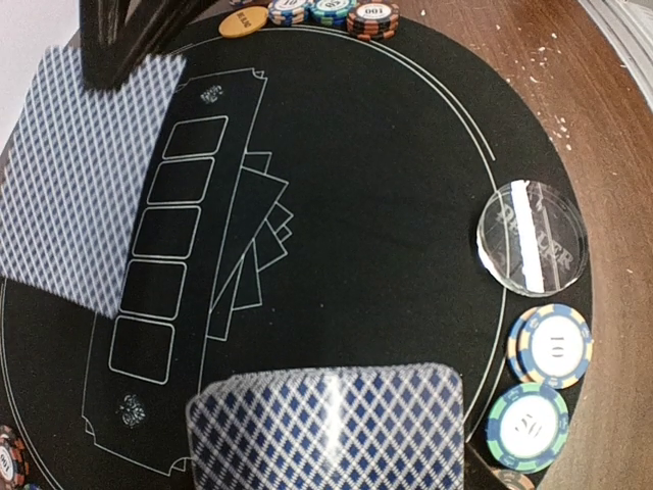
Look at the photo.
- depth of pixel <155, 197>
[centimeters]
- 20.1 centimeters.
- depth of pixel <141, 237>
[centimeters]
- 19.2 centimeters.
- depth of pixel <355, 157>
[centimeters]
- 18.8 centimeters.
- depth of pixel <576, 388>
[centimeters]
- 12.8 centimeters.
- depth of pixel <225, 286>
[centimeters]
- 17.3 centimeters.
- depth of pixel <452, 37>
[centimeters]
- 22.1 centimeters.
